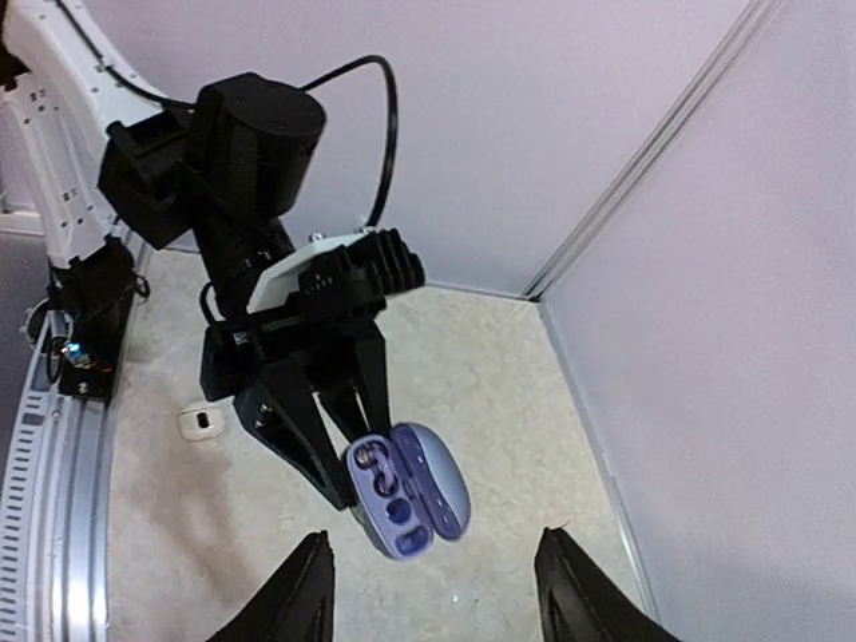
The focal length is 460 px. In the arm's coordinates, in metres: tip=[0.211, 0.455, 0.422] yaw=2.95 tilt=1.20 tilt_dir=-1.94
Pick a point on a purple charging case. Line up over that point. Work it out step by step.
Purple charging case: pixel (405, 475)
Spot straight below the gripper: (262, 620)
Offset right in the image: about 0.030 m
Offset up in the image: about 0.061 m
Image right, in the arm's axes = (cos(yaw), sin(yaw)) = (cos(2.95), sin(2.95)) = (-0.982, 0.190)
Image up, in the arm's axes = (-sin(yaw), cos(yaw)) = (-0.190, -0.982)
Move = offset right * image right + offset up * image up = 0.030 * (-0.982, 0.190) + 0.061 * (-0.190, -0.982) = (-0.041, -0.054) m
Target = tip + move = (0.211, 0.455) + (-0.041, -0.054) = (0.170, 0.401) m
Distance to move = sqrt((-0.041)^2 + (-0.054)^2) = 0.068 m
Lined up before the move (within 0.02 m)? 0.068 >= 0.02, so no
